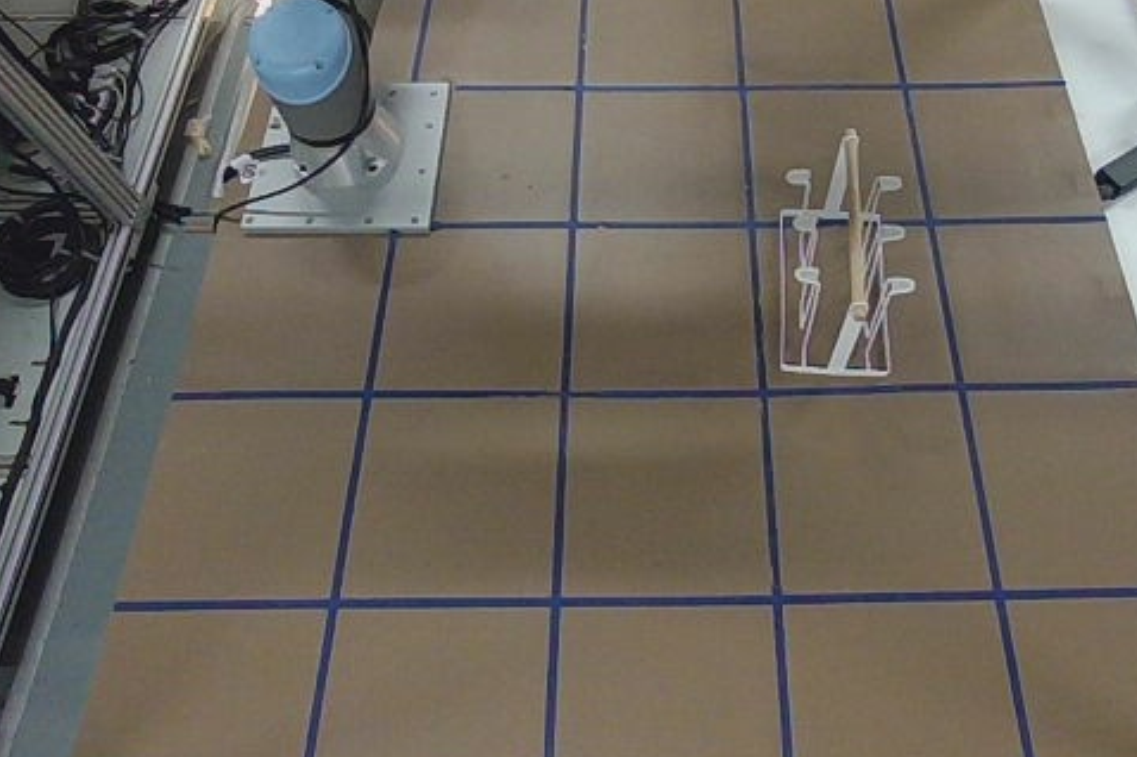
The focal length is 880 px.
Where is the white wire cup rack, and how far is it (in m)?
(833, 258), 1.146 m
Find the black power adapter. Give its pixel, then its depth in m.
(1112, 179), 1.275 m
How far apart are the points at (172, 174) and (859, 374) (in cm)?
183.5
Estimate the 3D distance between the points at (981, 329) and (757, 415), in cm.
30.5
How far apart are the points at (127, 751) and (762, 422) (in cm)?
73.8
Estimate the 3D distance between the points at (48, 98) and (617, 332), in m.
1.325
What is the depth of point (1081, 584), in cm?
95.1
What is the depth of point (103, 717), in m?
0.891
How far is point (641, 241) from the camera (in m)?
1.170
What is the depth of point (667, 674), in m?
0.910
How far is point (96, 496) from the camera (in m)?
1.827
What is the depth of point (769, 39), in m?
1.345
